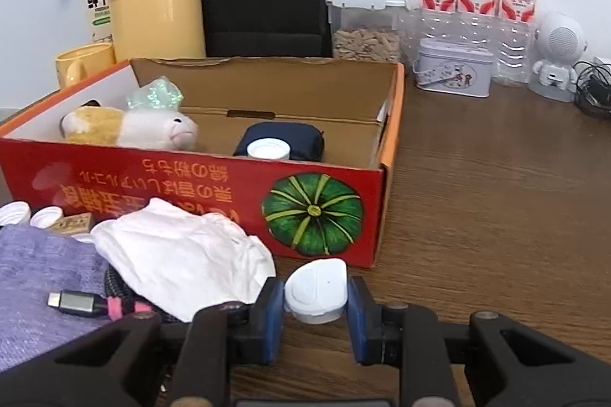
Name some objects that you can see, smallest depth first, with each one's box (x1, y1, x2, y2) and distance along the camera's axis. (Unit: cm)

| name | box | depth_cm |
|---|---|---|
| white cloth | [91, 198, 276, 322] | 20.5 |
| plush toy | [61, 106, 198, 150] | 32.1 |
| dark blue pouch | [234, 121, 324, 162] | 33.2 |

